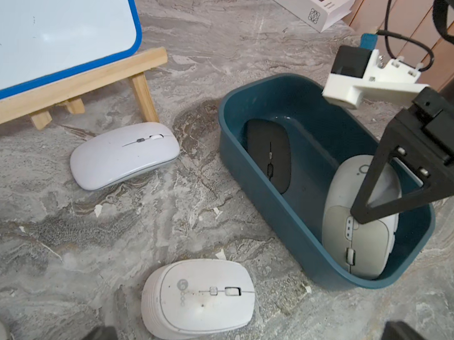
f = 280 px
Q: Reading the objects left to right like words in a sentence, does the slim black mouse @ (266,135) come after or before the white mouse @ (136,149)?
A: after
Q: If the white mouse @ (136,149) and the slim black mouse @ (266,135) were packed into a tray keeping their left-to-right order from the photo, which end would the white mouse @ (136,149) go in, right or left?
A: left
